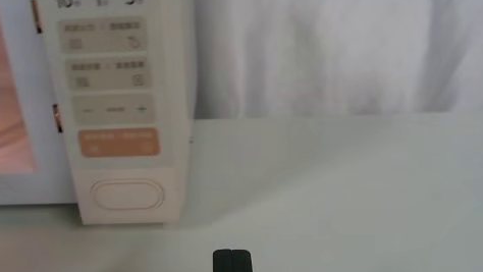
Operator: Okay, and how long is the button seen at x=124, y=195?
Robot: 5.5 cm
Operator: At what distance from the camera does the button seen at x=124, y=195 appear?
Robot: 31.0 cm
